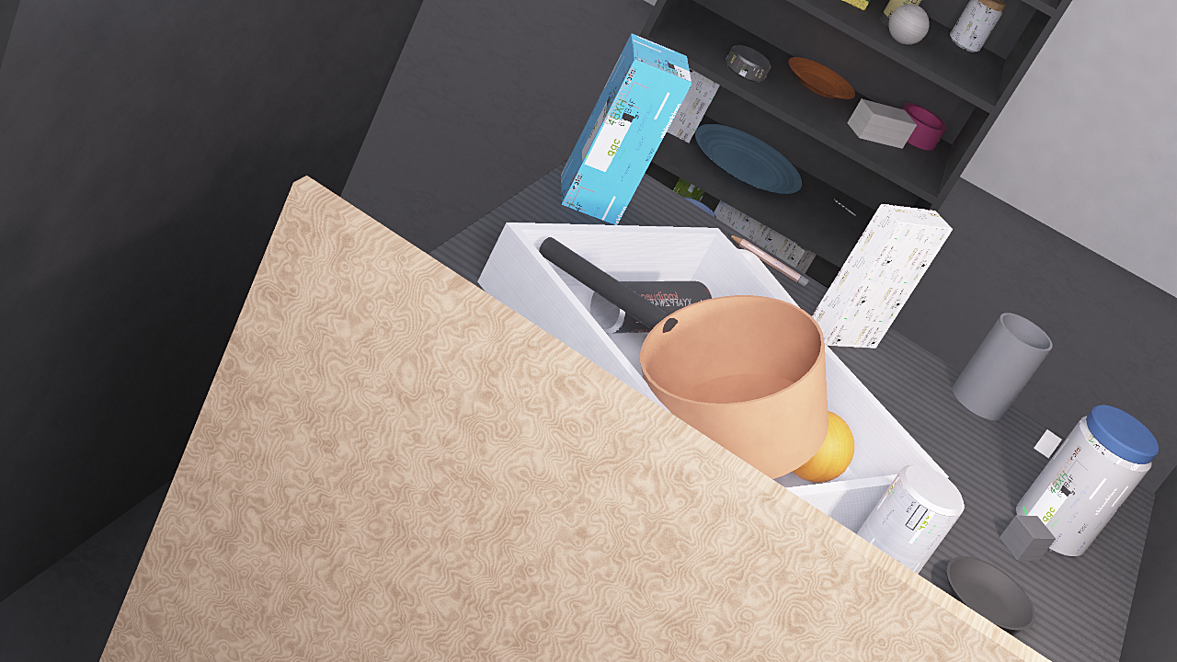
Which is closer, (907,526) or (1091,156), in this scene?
(907,526)

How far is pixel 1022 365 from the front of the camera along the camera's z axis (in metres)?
1.944

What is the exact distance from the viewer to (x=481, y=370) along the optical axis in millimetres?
1319

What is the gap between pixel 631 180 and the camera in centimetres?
194.0

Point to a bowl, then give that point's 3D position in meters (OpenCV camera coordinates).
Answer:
(990, 593), at (0.392, 0.256, 1.677)

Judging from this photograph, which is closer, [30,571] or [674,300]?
[674,300]

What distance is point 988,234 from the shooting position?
4437mm

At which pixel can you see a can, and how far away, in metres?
[913, 516], 1.530 metres

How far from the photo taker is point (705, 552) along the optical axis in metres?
1.299

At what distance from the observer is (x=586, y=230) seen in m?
1.763

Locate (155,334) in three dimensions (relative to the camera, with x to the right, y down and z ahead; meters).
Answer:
(-0.507, 0.004, 2.017)

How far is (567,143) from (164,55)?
218.8 centimetres

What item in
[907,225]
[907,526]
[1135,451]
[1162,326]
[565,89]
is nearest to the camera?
[907,526]

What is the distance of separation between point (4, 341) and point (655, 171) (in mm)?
2206

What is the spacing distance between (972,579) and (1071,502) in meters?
0.162

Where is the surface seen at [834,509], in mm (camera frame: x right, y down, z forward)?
(227, 165, 1588)

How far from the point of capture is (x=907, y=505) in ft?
5.025

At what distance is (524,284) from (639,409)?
43.1 cm

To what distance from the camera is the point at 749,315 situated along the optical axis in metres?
1.657
